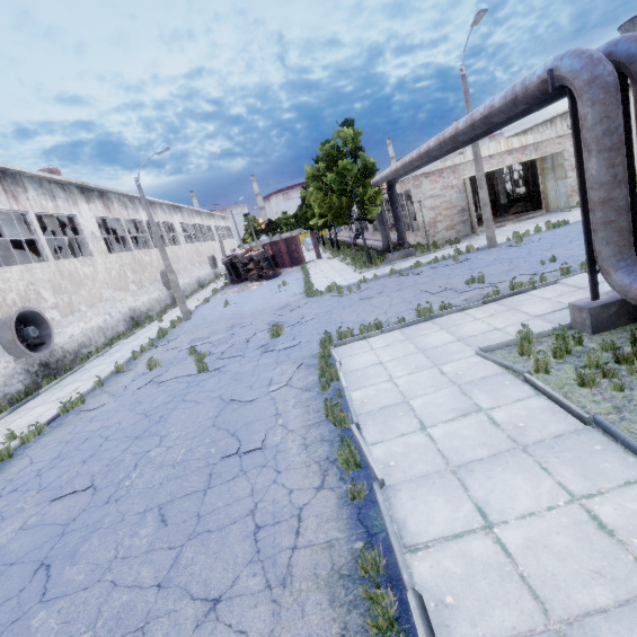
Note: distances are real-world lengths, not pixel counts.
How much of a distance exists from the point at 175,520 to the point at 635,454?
6194 millimetres

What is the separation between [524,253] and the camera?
15629 millimetres

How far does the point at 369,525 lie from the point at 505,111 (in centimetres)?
882

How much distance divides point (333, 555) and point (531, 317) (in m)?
7.49

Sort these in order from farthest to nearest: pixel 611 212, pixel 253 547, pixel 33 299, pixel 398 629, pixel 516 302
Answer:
pixel 33 299, pixel 516 302, pixel 611 212, pixel 253 547, pixel 398 629

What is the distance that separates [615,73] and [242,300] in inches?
869

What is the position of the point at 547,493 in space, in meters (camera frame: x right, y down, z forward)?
(2.63, 1.99, 4.17)

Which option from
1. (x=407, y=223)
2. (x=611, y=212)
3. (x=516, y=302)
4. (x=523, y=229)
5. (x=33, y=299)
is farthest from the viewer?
(x=407, y=223)

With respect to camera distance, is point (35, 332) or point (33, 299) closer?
point (35, 332)

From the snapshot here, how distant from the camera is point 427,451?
539 centimetres

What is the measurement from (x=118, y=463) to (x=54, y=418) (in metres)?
5.62

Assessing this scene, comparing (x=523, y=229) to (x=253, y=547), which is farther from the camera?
(x=523, y=229)

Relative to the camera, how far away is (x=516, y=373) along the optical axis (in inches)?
263

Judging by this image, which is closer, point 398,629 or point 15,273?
point 398,629

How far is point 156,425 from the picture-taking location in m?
9.03

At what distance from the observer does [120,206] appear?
28.1m

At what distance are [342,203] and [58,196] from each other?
16614 mm

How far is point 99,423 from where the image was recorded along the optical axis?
1024 cm

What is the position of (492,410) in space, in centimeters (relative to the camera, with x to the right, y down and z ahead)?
(283, 149, 586)

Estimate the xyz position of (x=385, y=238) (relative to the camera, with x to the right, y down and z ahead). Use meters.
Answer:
(4.32, -5.21, 22.93)

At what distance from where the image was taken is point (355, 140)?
2212 centimetres

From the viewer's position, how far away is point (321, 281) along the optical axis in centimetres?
2367

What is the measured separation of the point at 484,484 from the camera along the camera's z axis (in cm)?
454
